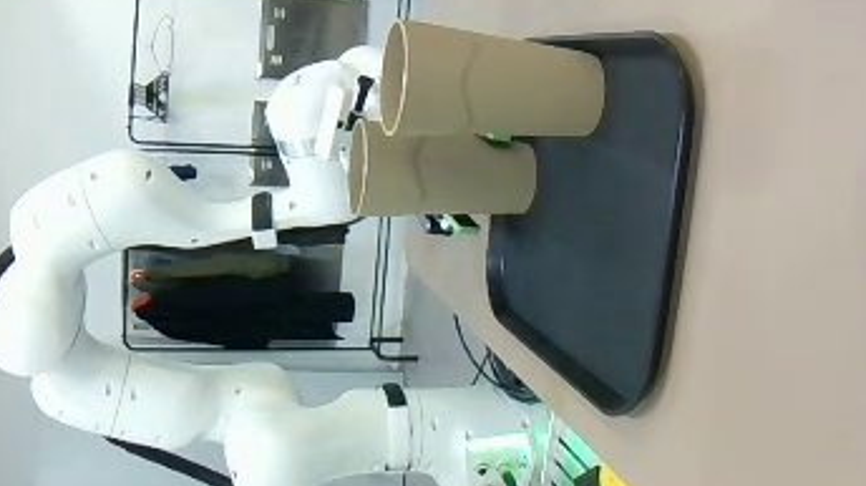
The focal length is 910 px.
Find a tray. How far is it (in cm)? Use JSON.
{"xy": [582, 270], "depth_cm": 70.3}
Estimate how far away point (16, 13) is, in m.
3.878
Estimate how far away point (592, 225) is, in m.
0.684
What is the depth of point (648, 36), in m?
0.574
